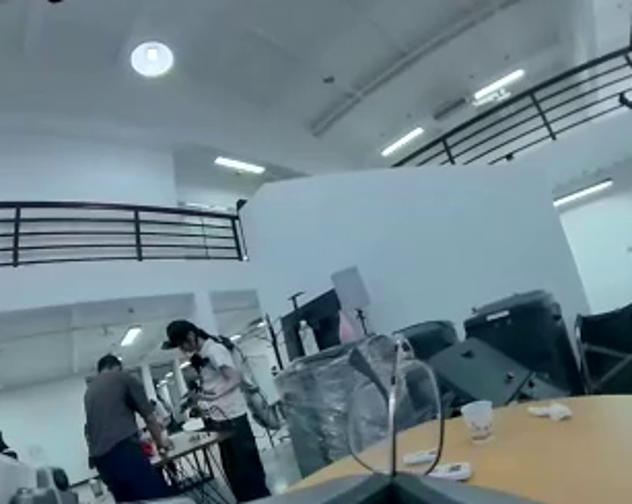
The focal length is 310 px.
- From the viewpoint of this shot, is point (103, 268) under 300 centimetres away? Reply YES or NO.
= NO
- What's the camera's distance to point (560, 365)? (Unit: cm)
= 122.9
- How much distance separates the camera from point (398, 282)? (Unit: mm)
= 2820
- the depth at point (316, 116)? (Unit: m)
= 6.995
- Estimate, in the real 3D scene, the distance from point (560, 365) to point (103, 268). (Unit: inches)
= 189.5
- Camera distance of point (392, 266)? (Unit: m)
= 2.897
